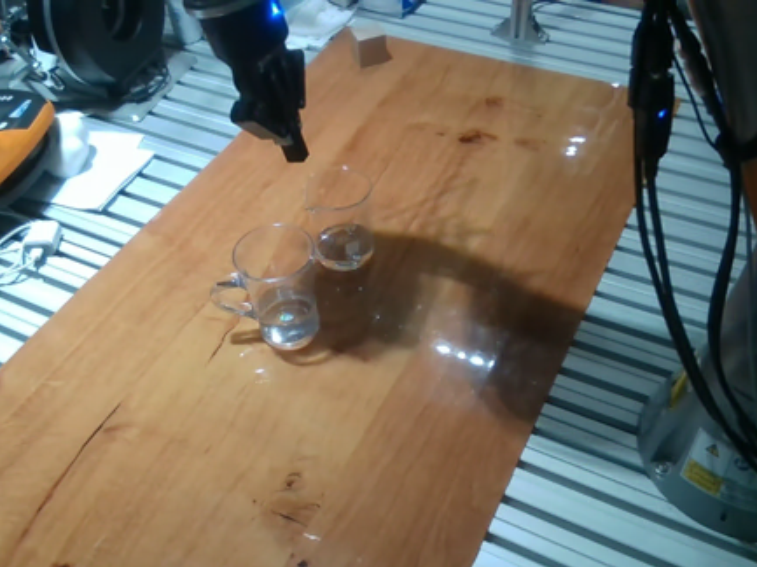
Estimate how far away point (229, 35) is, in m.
0.717
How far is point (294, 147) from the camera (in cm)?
82.2
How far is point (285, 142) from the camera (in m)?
0.811
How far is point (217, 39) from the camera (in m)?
0.724
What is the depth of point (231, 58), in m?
0.733
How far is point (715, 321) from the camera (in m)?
0.702
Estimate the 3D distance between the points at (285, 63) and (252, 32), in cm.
6.5
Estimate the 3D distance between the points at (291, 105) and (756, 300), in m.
0.471
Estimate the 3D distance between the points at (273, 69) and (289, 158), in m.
0.092
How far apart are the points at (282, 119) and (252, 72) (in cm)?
6.1
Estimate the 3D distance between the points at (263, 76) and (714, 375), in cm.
49.1
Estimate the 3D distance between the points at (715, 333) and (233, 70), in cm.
49.3
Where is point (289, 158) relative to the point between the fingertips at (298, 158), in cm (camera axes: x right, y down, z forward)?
-0.7, 0.4, -1.8
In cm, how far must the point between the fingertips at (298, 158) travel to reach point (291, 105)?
5.9
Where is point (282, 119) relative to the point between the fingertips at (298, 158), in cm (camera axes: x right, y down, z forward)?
-0.9, -2.8, -5.3
